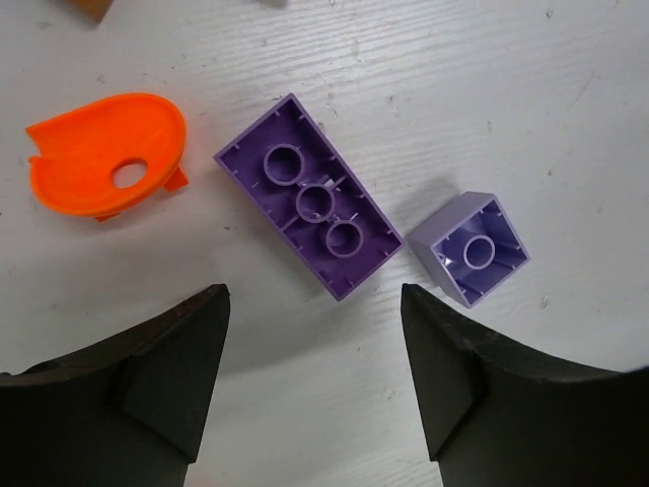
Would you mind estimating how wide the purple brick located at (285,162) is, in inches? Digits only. 1.2
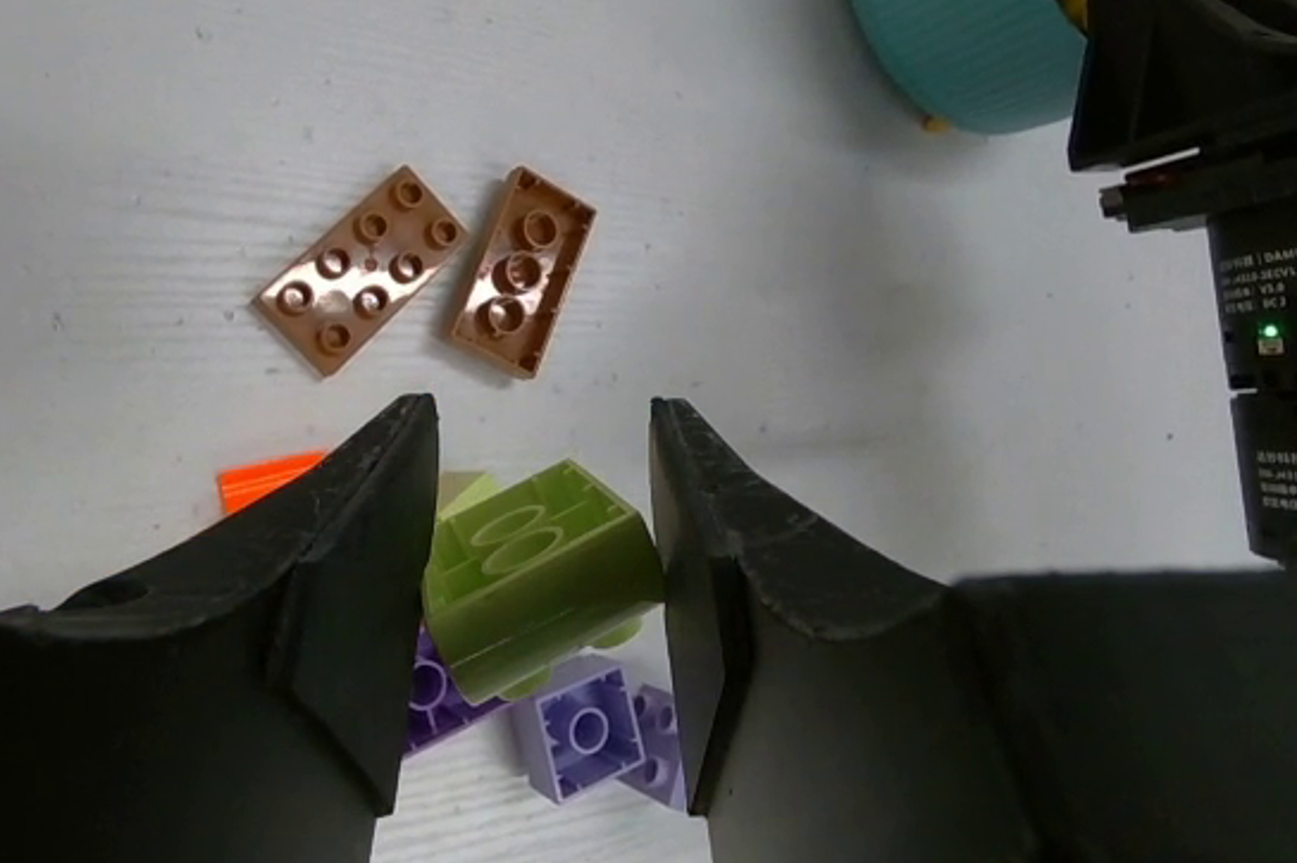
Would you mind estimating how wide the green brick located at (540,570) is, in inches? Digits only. 1.3
